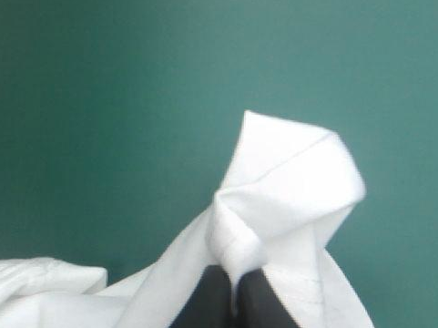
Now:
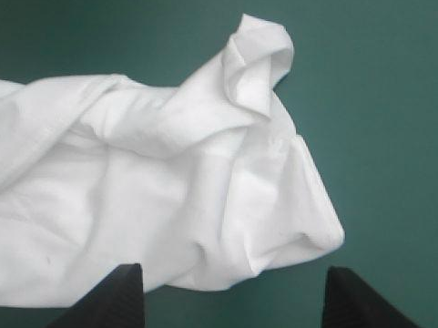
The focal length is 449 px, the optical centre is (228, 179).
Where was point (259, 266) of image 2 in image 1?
out of view
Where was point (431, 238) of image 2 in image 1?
out of view
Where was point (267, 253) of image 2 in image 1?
out of view
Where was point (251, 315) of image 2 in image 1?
out of view
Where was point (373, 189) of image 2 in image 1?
out of view
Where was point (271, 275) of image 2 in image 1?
out of view
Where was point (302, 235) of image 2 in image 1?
out of view
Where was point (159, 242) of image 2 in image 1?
out of view
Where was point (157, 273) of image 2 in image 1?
out of view
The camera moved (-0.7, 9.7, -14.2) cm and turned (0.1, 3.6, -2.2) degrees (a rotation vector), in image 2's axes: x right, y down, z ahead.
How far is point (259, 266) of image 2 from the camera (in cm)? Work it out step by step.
Match in image 1: out of view, so can't triangulate
Depth by eye ≈ 31.3 cm
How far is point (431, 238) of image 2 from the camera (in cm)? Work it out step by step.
Match in image 1: out of view, so can't triangulate
Depth by eye ≈ 32.1 cm
